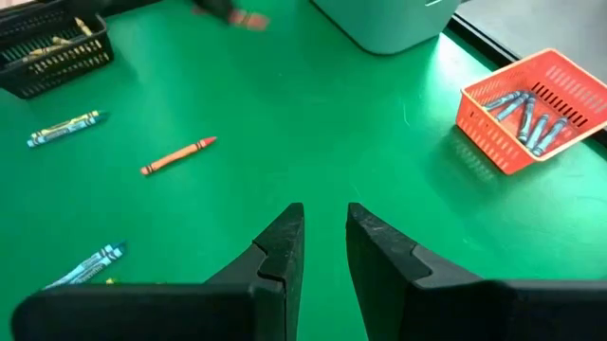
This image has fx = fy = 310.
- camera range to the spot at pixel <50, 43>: 0.463 m
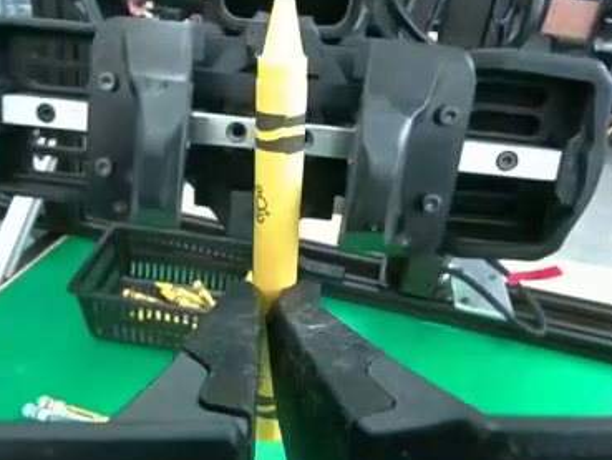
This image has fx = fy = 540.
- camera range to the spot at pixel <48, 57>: 0.158 m
